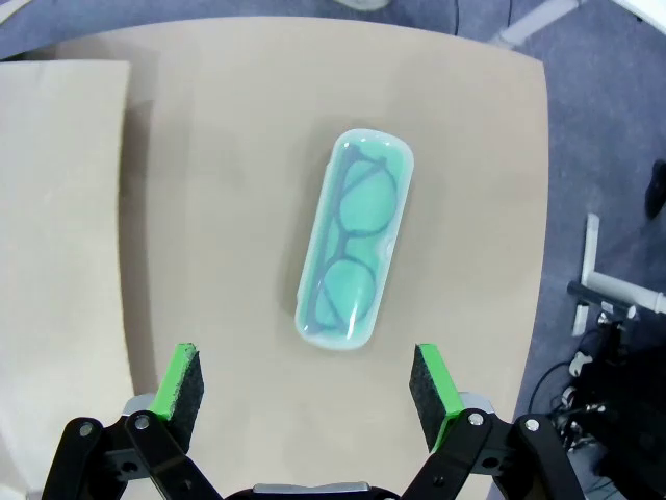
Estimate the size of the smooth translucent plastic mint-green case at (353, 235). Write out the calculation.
Real size ≈ 16.5 cm
Endpoints: (328, 347), (378, 132)
Size in pixels = sqrt((378 - 328)^2 + (347 - 132)^2) = 221 px
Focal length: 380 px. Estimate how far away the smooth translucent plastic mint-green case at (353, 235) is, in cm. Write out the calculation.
Distance from the camera = focal length * real size / size in pixels = 380 * 16.5 / 221 = 28.4 cm
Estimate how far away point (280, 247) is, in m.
0.292
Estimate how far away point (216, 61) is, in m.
0.265
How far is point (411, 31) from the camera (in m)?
0.275
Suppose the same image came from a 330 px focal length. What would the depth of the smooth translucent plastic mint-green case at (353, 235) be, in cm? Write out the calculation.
Distance from the camera = focal length * real size / size in pixels = 330 * 16.5 / 221 = 24.6 cm
